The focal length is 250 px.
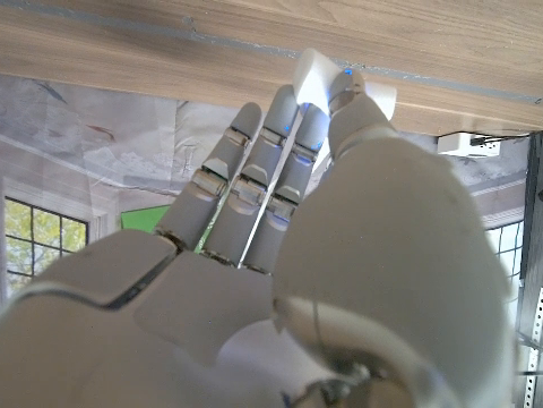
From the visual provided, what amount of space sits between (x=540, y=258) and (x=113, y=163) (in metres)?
2.25

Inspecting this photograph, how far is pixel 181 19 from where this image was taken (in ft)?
1.03

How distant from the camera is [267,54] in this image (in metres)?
0.38

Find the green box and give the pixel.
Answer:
[163, 218]

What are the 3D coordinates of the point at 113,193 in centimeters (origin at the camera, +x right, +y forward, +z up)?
(-35.1, 55.9, 2.1)

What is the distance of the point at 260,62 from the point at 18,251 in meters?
0.62

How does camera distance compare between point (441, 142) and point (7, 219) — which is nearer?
point (7, 219)

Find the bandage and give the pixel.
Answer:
(317,75)

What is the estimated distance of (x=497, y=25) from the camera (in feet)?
0.95

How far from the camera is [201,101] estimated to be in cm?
58.7

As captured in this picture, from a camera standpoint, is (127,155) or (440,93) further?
(127,155)

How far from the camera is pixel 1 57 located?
441 mm

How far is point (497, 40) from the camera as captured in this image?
0.32 m

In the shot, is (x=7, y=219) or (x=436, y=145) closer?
(x=7, y=219)

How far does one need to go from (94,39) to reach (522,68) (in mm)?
618

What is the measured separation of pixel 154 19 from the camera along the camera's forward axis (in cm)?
31.8

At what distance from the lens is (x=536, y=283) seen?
1.54 meters

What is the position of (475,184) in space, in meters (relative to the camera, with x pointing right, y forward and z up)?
(0.626, 0.776, 0.055)

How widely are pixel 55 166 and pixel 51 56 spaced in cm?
21.0
